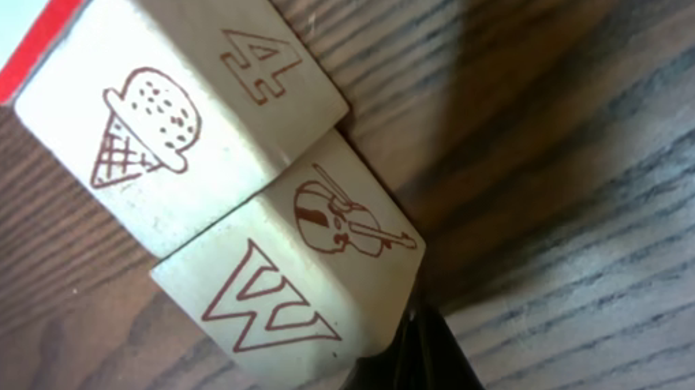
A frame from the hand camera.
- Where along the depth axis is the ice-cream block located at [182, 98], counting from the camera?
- 5.8 centimeters
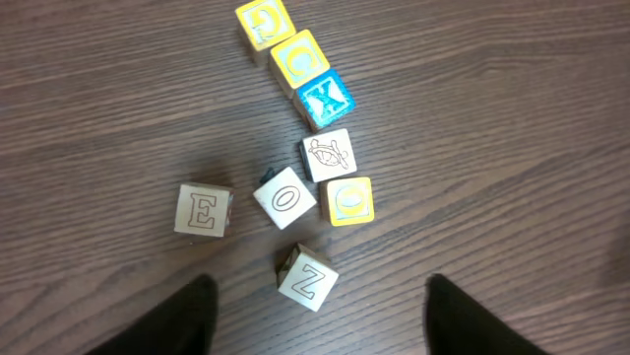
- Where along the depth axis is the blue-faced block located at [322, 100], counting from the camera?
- 20.6 centimeters
